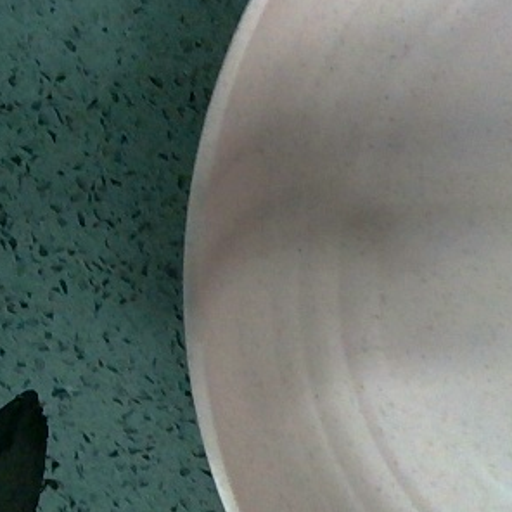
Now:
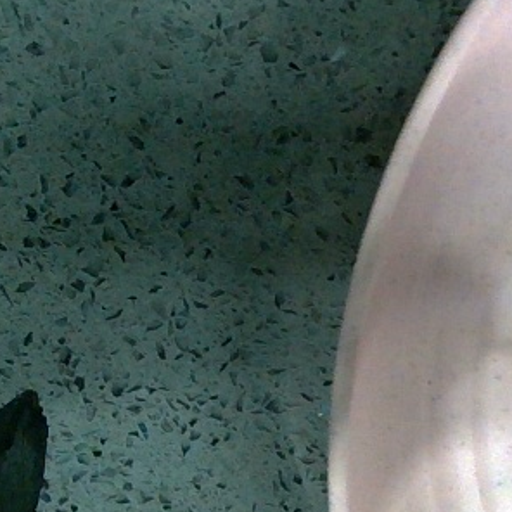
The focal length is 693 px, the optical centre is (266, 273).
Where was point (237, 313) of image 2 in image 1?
[145, 190]
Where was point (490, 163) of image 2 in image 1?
[351, 69]
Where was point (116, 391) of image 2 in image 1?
[42, 250]
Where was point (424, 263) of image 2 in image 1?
[295, 148]
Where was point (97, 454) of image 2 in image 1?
[23, 302]
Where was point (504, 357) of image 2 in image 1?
[366, 237]
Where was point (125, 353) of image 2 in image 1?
[51, 218]
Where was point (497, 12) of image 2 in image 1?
out of view
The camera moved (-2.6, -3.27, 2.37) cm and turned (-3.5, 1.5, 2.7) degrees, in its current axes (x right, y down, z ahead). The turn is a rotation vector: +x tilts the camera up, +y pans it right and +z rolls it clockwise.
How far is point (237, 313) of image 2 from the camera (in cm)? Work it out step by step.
Match in image 1: (145, 190)
Lens distortion: small
Without the rotation = (145, 190) rotated by (3.5, -1.5, -2.7) degrees = (120, 153)
Disparity in y = 153 - 313 = -160 px
Pixels from centre = 153 - 273 = -120 px
Depth = (focal length * move down - pixels from centre * move ahead) / disparity = (693 * (-3.27) - (-120) * 2.37) / (-160) = (-2266.11 - (-284.4)) / (-160) = -1981.71 / (-160) = 12.4 cm
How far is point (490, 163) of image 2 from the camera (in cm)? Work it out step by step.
Match in image 1: (351, 69)
Lens distortion: small
Without the rotation = (351, 69) rotated by (3.5, -1.5, -2.7) degrees = (323, 19)
Disparity in x = 323 - 490 = -167 px
Pixels from centre = 323 - 266 = 57 px
Depth = (focal length * move right - pixels from centre * move ahead) / disparity = (693 * (-2.6) - 57 * 2.37) / (-167) = (-1801.8 - 135.09) / (-167) = -1936.89 / (-167) = 11.6 cm
